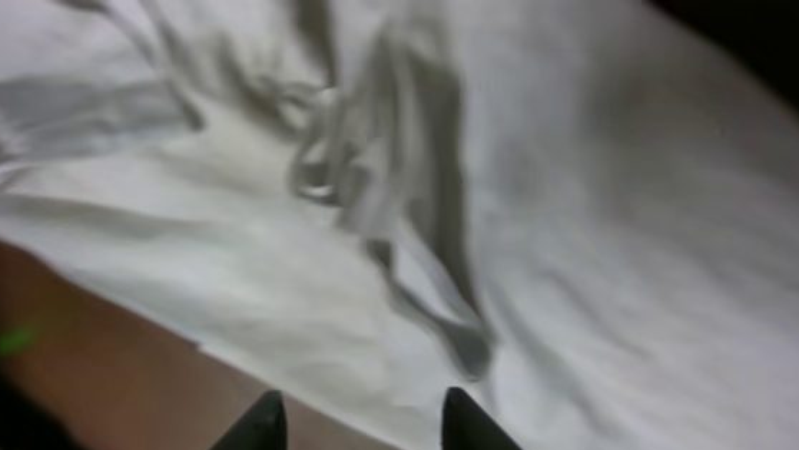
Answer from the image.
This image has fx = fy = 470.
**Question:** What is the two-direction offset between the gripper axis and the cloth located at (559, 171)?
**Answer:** Right 7.0 cm, then up 3.0 cm

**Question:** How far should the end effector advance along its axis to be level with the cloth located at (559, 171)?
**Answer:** About 9.1 cm

